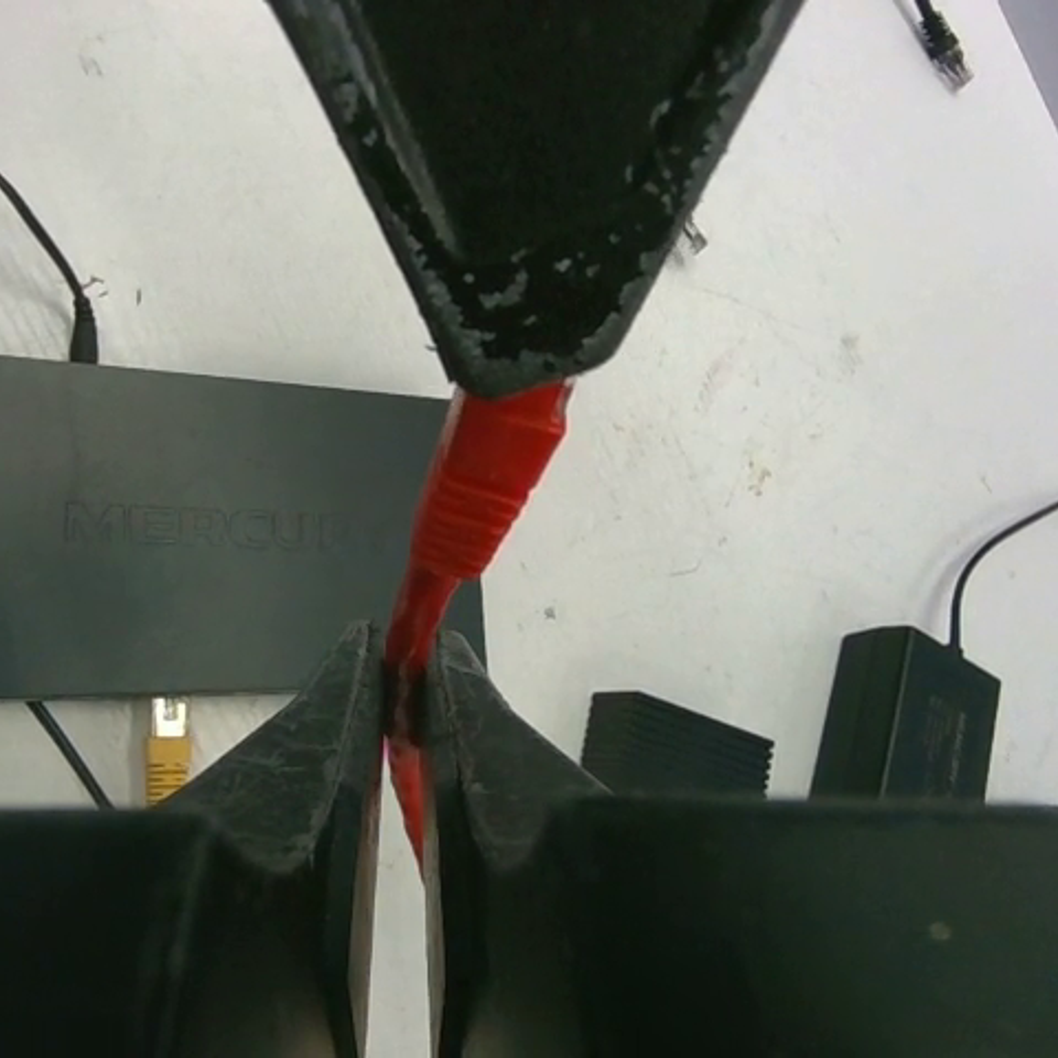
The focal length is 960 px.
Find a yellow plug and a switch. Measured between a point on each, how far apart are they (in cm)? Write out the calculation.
Yellow plug: at (162, 746), depth ≈ 27.9 cm
Switch: at (155, 541), depth ≈ 28.4 cm
Offset across the image ≈ 6.0 cm
Depth offset = 28.4 - 27.9 = 0.5 cm
Straight-line distance = √(offset across the image² + depth offset²) = √(6.0² + 0.5²) = 6.0 cm
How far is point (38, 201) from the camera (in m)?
0.317
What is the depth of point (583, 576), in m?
0.372
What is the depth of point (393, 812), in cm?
32.2
